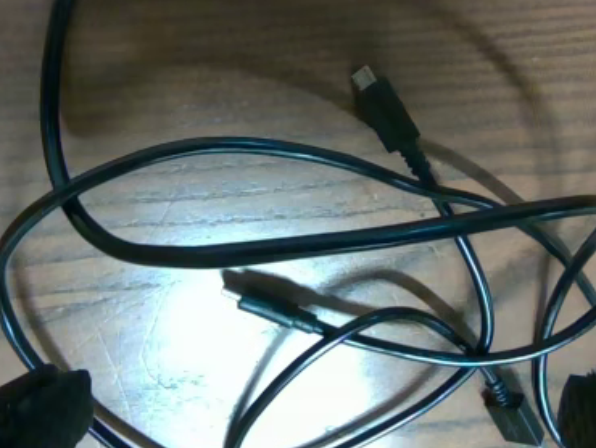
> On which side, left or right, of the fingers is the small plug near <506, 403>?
The small plug near <506, 403>? right.
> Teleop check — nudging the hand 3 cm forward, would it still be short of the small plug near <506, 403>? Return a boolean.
True
